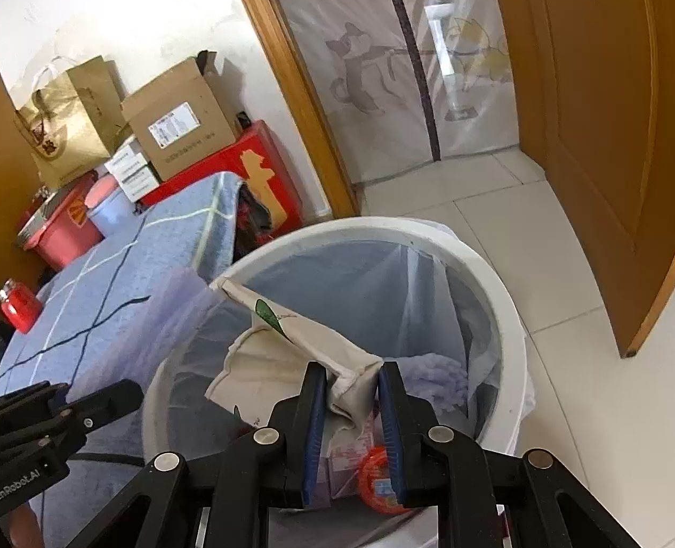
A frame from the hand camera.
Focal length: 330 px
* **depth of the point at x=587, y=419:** 47.1cm.
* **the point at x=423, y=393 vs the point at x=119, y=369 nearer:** The point at x=119, y=369.
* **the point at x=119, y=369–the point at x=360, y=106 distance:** 122.1cm.
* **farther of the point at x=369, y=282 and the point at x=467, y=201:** The point at x=467, y=201.
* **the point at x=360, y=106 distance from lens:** 113.4cm.
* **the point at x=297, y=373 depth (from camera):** 13.4cm.
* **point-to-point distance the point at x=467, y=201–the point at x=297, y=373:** 110.2cm.
